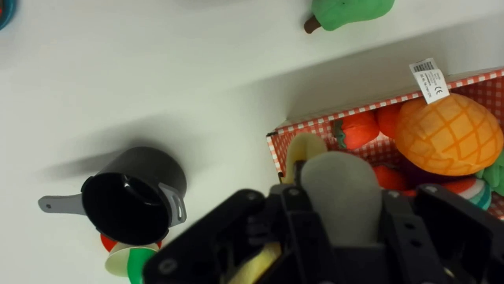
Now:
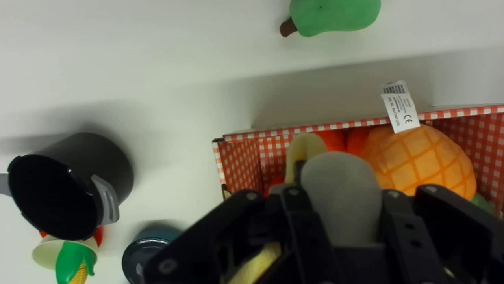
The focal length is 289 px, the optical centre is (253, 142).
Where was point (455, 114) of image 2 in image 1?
[477, 79]
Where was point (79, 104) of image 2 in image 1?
[128, 122]
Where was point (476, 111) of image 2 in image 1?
[495, 74]
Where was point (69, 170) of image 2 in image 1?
[125, 184]
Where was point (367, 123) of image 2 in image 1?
[402, 99]
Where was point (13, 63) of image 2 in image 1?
[64, 94]
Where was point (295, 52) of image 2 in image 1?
[319, 45]
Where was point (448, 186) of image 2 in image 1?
[481, 143]
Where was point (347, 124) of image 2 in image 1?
[384, 103]
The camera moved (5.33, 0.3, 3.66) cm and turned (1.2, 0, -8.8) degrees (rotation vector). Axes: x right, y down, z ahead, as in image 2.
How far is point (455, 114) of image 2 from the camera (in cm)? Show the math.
Same point in image 1: (477, 79)
Lens distortion: small
With the camera's turn undone = (477, 79) rotated by (-1.2, 0, 8.8) degrees = (483, 120)
Shift in x = 483 − 455 = 28 px
Pixels from centre = 483 − 253 = 230 px
Depth = (focal length × move right − pixels from centre × move ahead) ÷ shift = (289 × 5.33 − 230 × 3.66) ÷ 28 = (1540.37 − 841.8) ÷ 28 = 698.57 ÷ 28 = 24.9 cm
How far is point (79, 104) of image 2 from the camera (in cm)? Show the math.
Same point in image 1: (128, 122)
Lens distortion: small
With the camera's turn undone = (128, 122) rotated by (-1.2, 0, 8.8) degrees = (132, 109)
Shift in x = 132 − 79 = 53 px
Pixels from centre = 132 − 253 = -121 px
Depth = (focal length × move right − pixels from centre × move ahead) ÷ shift = (289 × 5.33 − (-121) × 3.66) ÷ 53 = (1540.37 − (-442.86)) ÷ 53 = 1983.23 ÷ 53 = 37.4 cm
